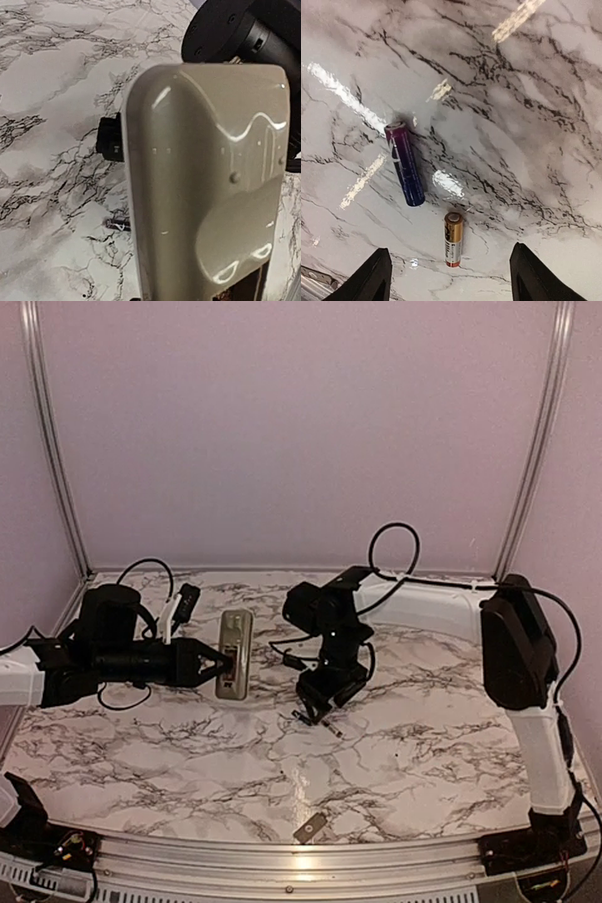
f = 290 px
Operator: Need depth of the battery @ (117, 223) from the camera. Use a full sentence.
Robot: The camera's distance to the battery @ (117, 223) comes out to 11.6 inches.
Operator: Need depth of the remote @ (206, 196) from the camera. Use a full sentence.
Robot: The camera's distance to the remote @ (206, 196) comes out to 2.5 inches.
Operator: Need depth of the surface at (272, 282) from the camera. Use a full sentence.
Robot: The camera's distance to the surface at (272, 282) comes out to 15.0 inches.
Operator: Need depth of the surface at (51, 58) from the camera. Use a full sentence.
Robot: The camera's distance to the surface at (51, 58) comes out to 14.0 inches.
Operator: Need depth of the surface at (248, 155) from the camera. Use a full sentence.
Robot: The camera's distance to the surface at (248, 155) comes out to 2.5 inches.
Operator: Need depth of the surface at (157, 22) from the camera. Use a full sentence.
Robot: The camera's distance to the surface at (157, 22) comes out to 21.9 inches.
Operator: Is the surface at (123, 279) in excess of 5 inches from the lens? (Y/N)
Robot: Y
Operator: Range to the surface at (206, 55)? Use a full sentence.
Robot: The surface at (206, 55) is at a depth of 5.7 inches.
